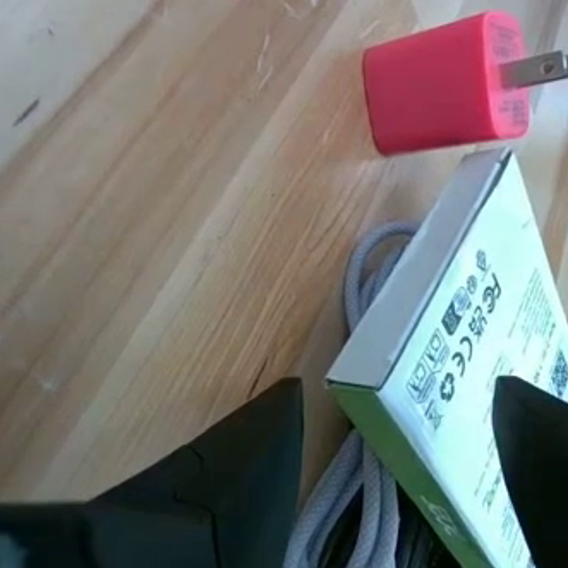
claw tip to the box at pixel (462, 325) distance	3 cm.
